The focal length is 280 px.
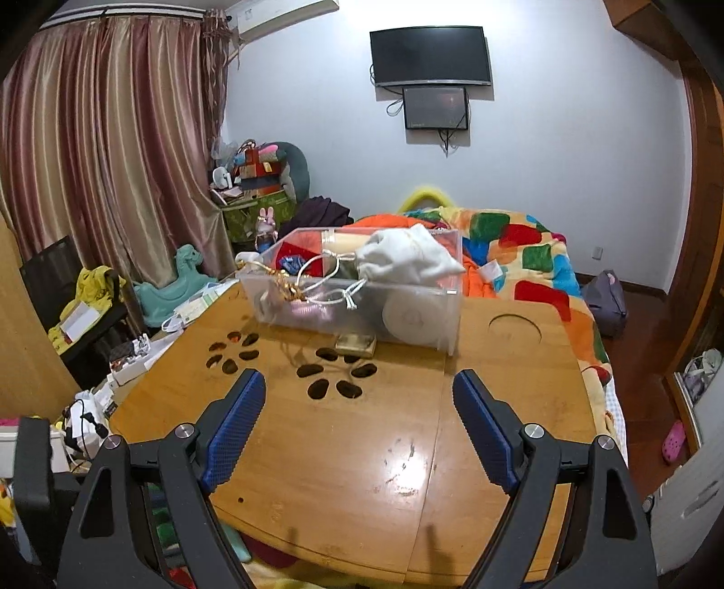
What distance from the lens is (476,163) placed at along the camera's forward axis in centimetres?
150.5

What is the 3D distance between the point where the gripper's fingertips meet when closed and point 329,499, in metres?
0.117

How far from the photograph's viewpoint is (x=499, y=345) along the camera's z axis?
0.280m

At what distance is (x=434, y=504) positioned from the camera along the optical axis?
0.155m

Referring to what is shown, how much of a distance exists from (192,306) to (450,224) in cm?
101.4

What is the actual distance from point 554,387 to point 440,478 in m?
0.150

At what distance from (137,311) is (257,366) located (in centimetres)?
165.7

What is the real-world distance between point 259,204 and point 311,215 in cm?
74.7

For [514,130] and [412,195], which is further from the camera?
[412,195]

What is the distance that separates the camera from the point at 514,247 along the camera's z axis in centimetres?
75.9

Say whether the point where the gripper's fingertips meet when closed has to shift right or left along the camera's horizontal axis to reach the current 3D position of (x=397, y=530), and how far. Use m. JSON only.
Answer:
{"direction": "right", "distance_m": 0.027}

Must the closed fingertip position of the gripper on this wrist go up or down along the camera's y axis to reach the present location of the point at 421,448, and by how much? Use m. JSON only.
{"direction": "down", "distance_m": 0.080}

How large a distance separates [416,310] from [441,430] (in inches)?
4.43

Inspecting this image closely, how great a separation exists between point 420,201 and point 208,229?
1524mm

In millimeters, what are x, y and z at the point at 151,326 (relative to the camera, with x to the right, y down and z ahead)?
(-1321, 167, 1443)

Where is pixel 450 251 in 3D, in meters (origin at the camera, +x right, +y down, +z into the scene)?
(0.130, -0.068, 0.367)

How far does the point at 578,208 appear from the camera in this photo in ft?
4.437

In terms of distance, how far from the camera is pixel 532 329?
0.961 ft

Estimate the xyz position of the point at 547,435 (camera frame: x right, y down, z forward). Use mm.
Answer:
(58, 41, 63)

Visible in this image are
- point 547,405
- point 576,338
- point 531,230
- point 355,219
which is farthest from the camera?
point 355,219

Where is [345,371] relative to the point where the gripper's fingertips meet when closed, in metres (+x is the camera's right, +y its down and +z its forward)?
(-0.012, 0.034, 0.146)

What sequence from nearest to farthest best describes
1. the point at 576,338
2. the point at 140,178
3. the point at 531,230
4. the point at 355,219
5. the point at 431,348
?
the point at 431,348
the point at 576,338
the point at 531,230
the point at 140,178
the point at 355,219

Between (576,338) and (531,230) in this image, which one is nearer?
(576,338)

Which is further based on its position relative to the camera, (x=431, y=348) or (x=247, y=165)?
(x=247, y=165)

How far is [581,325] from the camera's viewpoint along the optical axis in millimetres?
476

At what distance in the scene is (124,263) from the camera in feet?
4.203

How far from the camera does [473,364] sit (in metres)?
0.262
